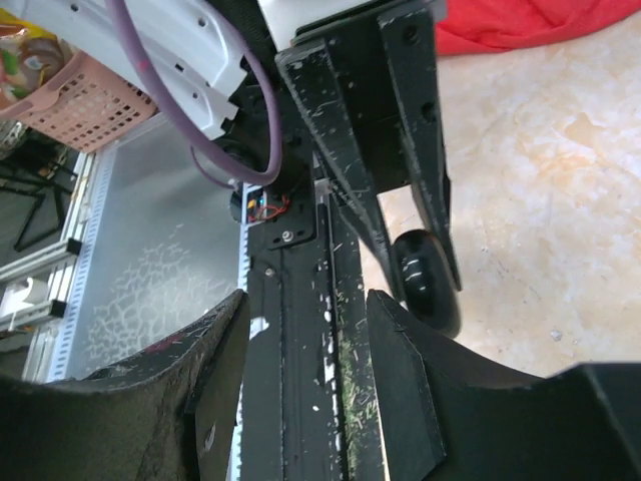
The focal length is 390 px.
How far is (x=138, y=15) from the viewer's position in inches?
11.07

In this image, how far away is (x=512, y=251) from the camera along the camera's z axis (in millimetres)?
365

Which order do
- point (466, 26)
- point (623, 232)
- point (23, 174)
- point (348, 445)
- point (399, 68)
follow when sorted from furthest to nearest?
point (23, 174) > point (466, 26) > point (348, 445) > point (623, 232) > point (399, 68)

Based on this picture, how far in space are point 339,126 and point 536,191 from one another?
280 millimetres

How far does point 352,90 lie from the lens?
18.9 centimetres

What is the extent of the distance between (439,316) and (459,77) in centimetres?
41.1

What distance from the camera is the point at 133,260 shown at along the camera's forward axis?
0.639 metres

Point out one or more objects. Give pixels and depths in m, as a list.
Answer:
- pink basket (80, 100): 0.737 m

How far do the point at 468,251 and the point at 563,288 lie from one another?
0.286 ft

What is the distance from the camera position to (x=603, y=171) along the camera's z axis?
352mm

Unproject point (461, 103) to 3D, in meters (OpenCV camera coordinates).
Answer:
(0.164, -0.163, 0.454)

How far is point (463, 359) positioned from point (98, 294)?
699 mm

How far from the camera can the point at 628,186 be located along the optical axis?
0.338m

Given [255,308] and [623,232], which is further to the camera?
[255,308]

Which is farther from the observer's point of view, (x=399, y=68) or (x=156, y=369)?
(x=399, y=68)

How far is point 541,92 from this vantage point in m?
0.411

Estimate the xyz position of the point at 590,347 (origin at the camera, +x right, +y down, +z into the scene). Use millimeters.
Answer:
(214, 82, 308)

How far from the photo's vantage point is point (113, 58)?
13.48 inches
